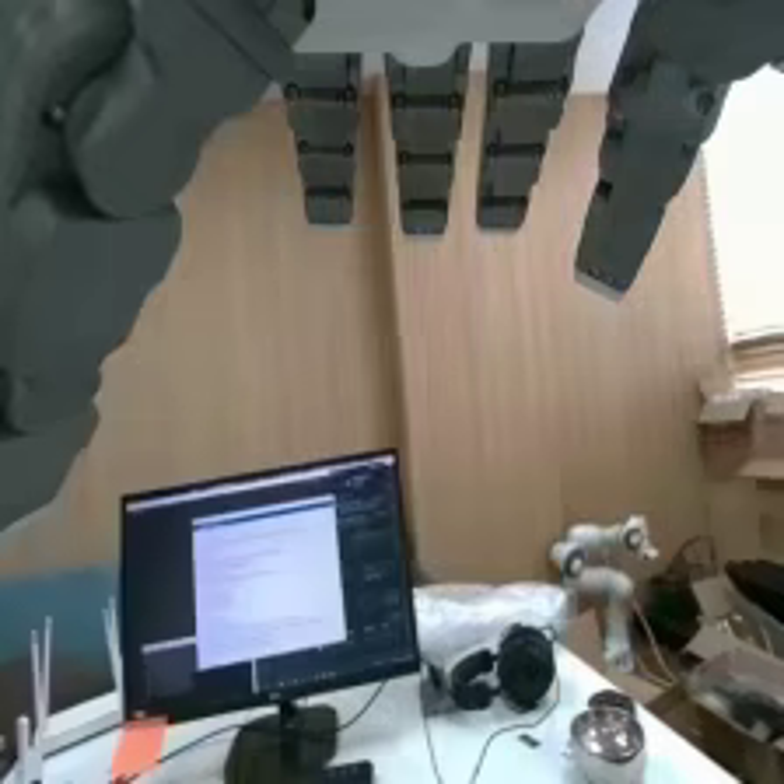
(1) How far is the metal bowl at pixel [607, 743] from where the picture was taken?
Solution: Roughly 73.0 cm
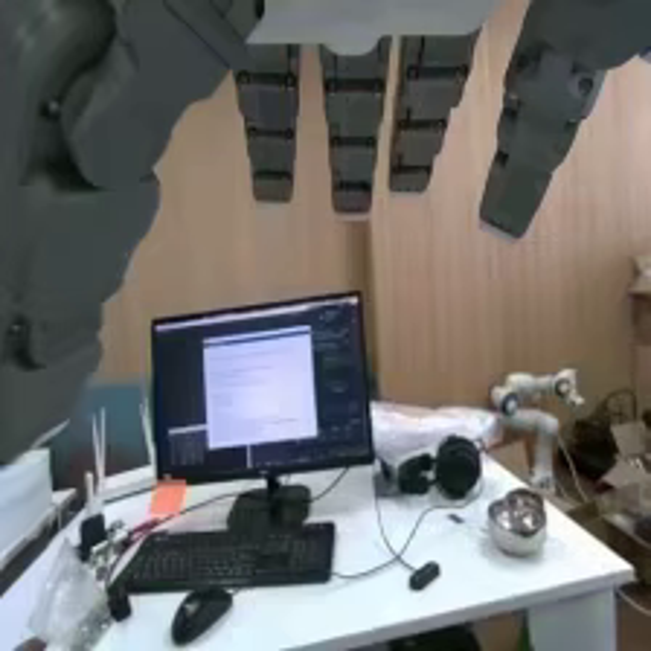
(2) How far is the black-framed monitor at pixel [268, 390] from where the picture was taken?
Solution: Roughly 99.6 cm
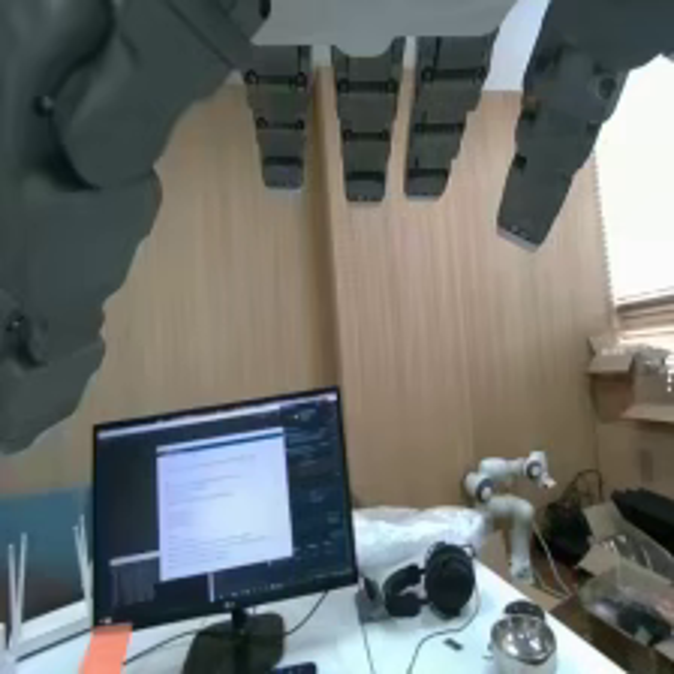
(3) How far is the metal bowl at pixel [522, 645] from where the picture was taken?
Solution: Roughly 72.0 cm
